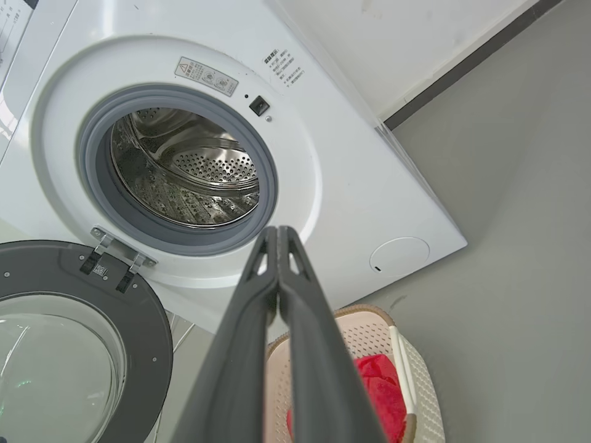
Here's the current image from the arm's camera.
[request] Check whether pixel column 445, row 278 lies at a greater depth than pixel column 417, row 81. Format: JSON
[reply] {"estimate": false}
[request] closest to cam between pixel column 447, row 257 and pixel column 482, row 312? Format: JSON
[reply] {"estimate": "pixel column 482, row 312"}
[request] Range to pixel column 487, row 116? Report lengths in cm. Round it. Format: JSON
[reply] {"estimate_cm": 79}
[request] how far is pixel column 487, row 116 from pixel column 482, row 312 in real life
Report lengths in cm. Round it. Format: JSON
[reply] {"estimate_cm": 52}
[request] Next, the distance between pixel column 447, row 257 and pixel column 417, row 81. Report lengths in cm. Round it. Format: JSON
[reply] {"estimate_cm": 60}
